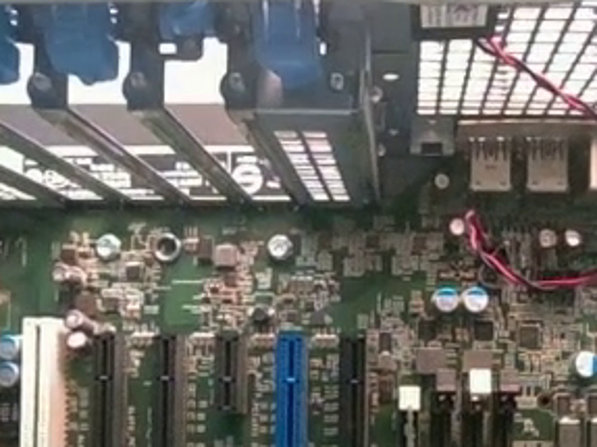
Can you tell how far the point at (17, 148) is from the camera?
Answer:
21.9 centimetres
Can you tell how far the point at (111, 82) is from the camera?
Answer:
18.0 centimetres
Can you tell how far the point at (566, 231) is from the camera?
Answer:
26.0 centimetres
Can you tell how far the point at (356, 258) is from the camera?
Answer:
27.8 centimetres
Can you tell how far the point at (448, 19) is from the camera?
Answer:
14.5 centimetres
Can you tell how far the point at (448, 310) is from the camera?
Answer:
26.5 centimetres
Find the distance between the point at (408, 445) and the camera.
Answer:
24.7 centimetres
